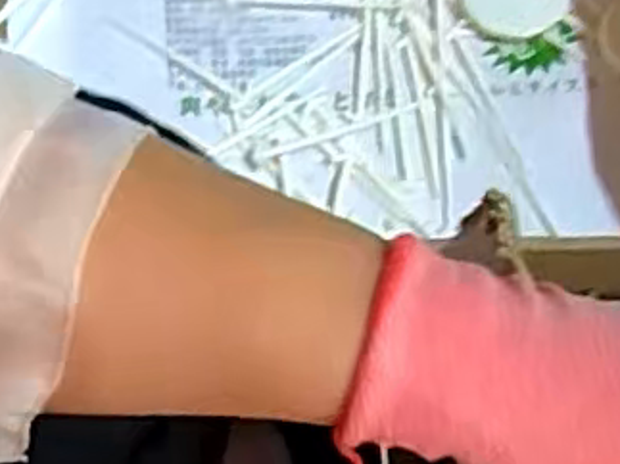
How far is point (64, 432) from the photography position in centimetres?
38.3

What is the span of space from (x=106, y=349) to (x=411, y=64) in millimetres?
614

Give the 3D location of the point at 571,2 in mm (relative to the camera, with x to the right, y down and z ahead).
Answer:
(203, -177, 849)

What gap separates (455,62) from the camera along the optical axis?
0.846 m

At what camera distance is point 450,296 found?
9.55 inches

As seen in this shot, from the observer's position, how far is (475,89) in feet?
2.759

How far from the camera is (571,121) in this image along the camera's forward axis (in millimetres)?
838

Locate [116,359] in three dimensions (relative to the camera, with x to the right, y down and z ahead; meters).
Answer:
(-0.048, 0.032, 0.265)

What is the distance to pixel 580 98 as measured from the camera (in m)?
0.838

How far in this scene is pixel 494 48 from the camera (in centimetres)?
84.6

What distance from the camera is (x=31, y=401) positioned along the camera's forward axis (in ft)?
0.883

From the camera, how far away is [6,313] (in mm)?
257

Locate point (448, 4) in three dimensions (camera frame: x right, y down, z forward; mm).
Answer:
(109, -177, 859)

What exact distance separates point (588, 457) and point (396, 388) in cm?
4.4
